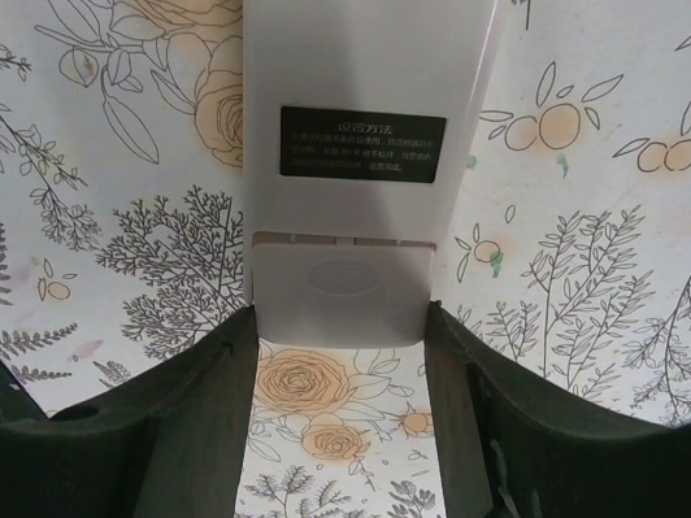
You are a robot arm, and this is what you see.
Camera distance of the point at <613, 156> in cm? Leave out the unit.
13.8

The point at <111, 75> and the point at <18, 326>: which one is nearer to the camera?
point at <111, 75>

Depth estimate for the point at <308, 392>, please. Use cm. Leave out the unit.
20.0

How far does the point at <398, 335> sit from the point at <613, 156> in cm? Leave out the unit.
7.8

Between the point at <520, 407> and the point at <111, 75>, how far is it in cm? Leave out the unit.
11.8

